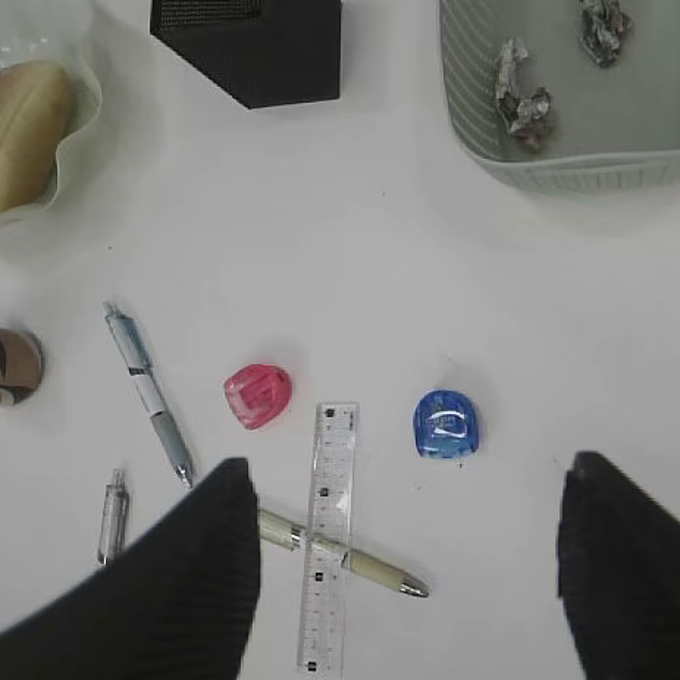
Q: To tow the green basket @ (645, 121) closer to the centre of the photo, which side of it should the rope be tied to, left or right?
a: right b: left
A: b
Q: If the green basket @ (645, 121) swapped spots with whatever lies at the centre of the frame, would the centre item head right or left?
a: right b: left
A: a
